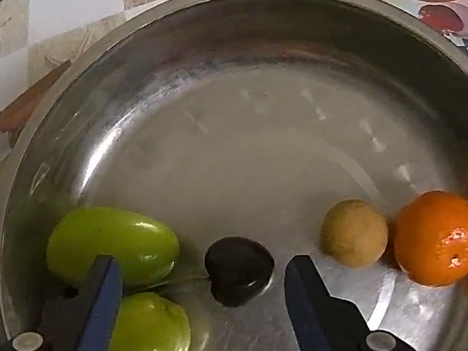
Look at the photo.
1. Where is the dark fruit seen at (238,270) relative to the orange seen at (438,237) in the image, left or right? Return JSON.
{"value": "left"}
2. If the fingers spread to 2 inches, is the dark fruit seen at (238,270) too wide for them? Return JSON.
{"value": false}
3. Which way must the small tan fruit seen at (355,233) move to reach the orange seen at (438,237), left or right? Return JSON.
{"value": "right"}
